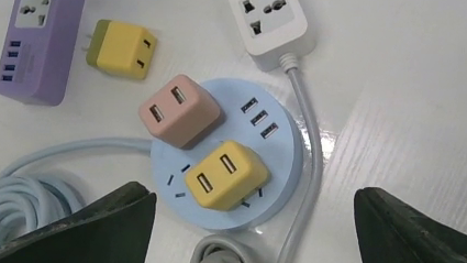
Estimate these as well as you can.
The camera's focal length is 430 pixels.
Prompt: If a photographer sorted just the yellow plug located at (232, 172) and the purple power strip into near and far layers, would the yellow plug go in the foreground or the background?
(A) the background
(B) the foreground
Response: (B) the foreground

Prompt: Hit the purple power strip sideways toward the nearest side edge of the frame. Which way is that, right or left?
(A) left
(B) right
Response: (A) left

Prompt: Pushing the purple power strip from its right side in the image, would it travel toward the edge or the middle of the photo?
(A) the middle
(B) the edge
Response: (B) the edge

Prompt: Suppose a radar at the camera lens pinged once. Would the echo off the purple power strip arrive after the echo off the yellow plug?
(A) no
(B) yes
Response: (B) yes

